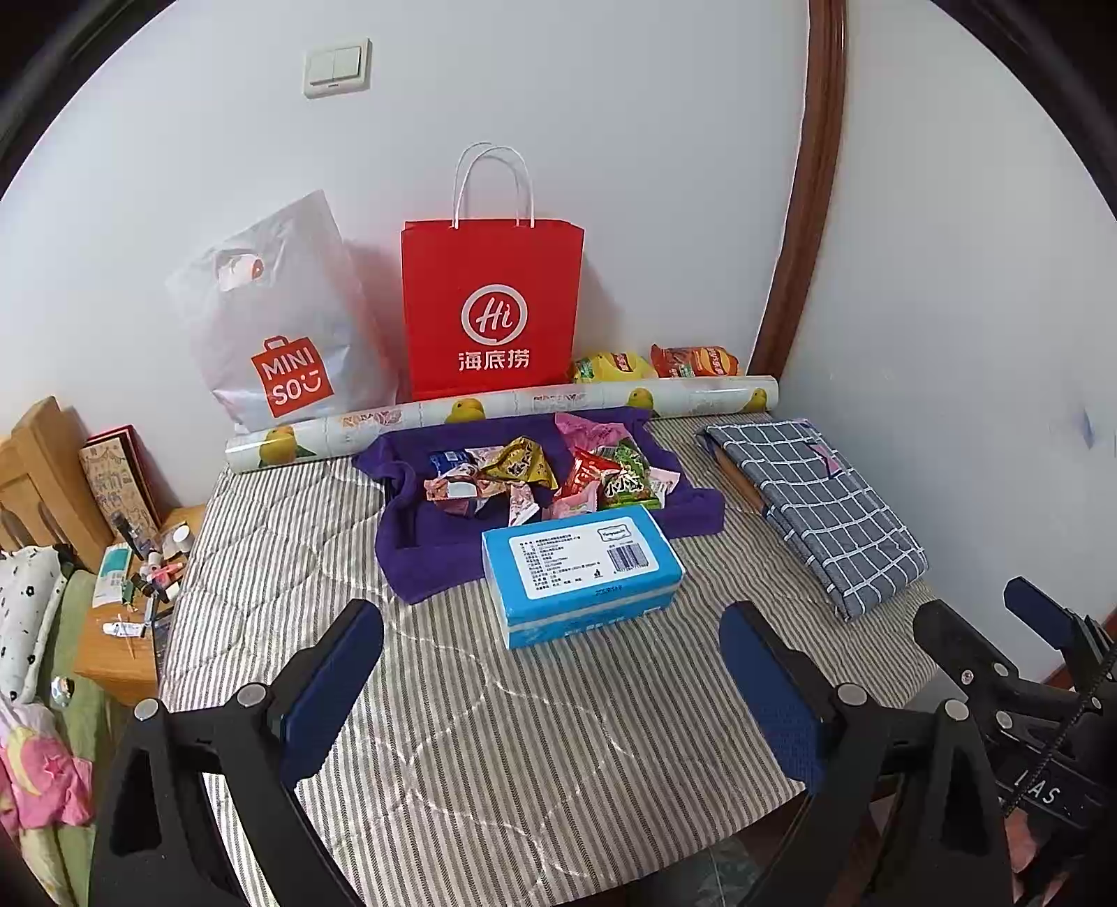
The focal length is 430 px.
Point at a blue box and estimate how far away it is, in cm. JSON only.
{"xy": [583, 573], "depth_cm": 33.7}
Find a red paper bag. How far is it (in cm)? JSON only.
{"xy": [493, 308], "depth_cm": 50.6}
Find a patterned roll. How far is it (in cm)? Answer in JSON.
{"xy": [503, 412], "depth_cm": 54.4}
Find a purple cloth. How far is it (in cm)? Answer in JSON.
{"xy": [419, 552], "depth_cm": 36.4}
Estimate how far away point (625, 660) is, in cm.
33.9
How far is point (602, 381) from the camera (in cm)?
59.6
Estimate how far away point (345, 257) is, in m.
0.43
